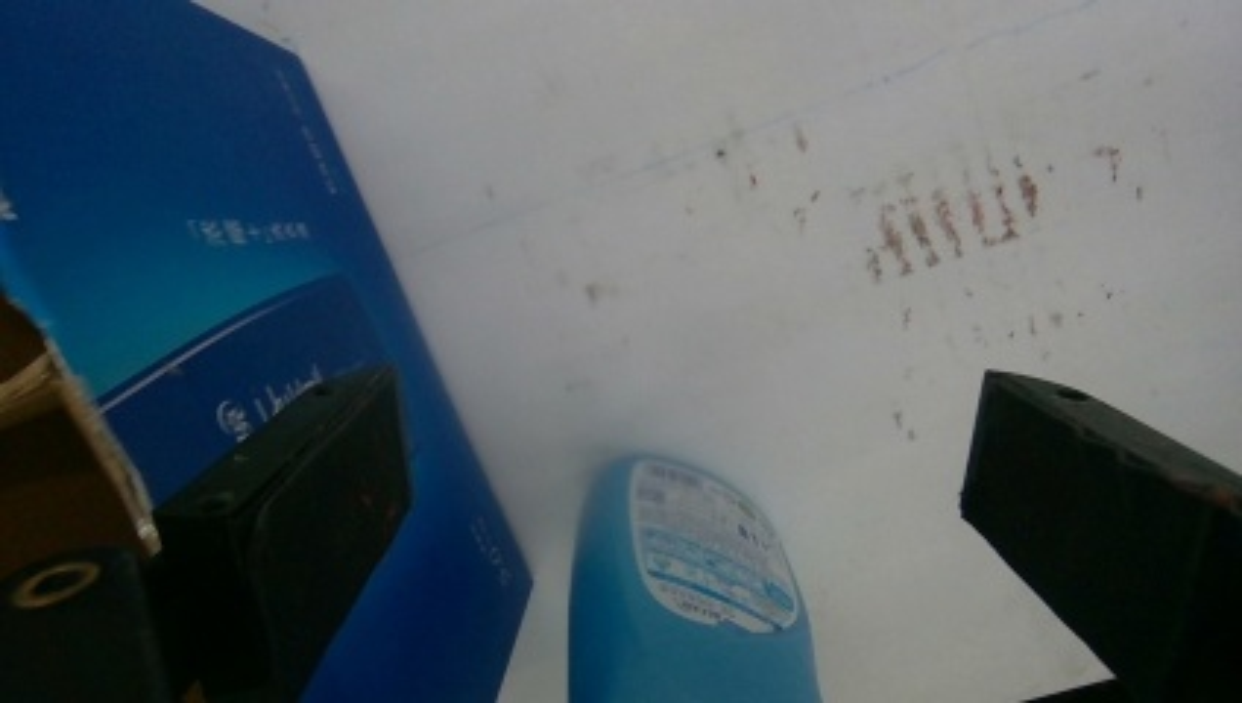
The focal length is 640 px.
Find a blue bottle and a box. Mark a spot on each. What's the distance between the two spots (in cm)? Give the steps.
Blue bottle: pixel (686, 610), depth ≈ 18.5 cm
Box: pixel (200, 279), depth ≈ 15.0 cm
Difference across the image ≈ 15.1 cm
Depth difference = 18.5 - 15.0 = 3.5 cm
Total distance = √(difference across the image² + depth difference²) = √(15.1² + 3.5²) = 15.5 cm
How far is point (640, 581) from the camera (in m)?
0.193
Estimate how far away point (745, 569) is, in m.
0.222
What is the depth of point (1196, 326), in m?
0.270
